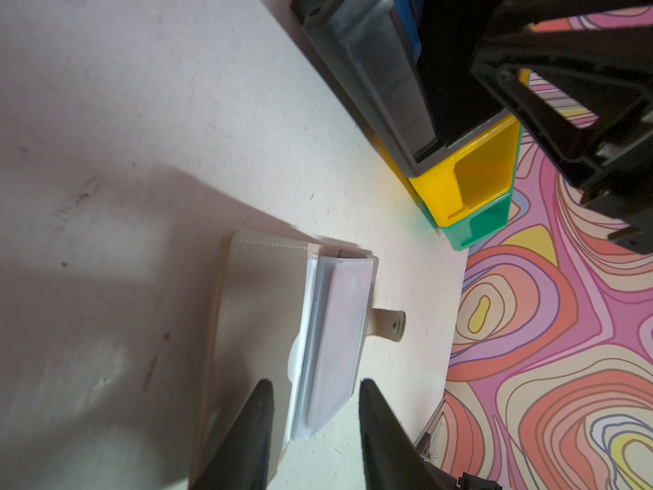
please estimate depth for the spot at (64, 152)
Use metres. 0.061 metres.
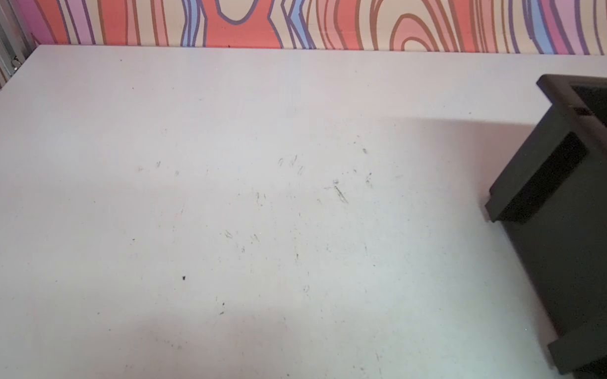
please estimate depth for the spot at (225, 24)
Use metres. 0.398 metres.
